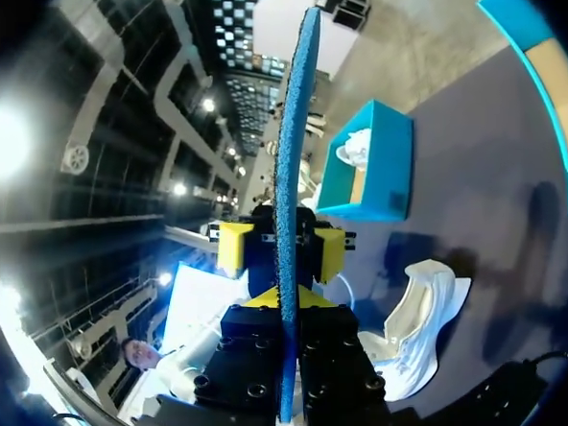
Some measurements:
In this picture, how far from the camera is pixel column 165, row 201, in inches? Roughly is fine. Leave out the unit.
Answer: 230
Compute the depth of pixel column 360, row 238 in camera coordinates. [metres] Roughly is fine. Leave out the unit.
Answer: 0.66
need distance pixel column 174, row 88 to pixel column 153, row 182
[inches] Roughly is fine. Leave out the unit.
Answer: 113
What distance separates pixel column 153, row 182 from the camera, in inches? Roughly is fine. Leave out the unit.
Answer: 203
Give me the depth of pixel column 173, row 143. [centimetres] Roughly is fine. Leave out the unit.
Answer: 538
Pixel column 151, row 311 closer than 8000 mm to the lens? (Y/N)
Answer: Y
